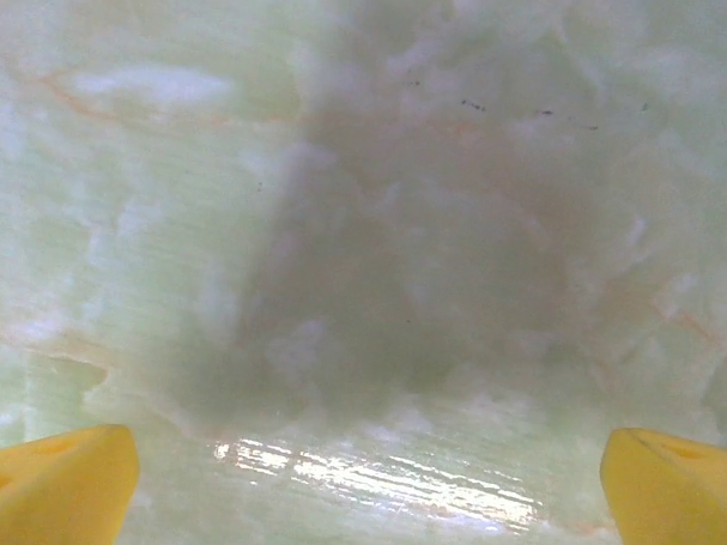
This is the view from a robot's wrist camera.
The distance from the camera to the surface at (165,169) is 10 centimetres.
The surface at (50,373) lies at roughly 10 centimetres from the camera.
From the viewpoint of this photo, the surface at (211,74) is 10 centimetres away.
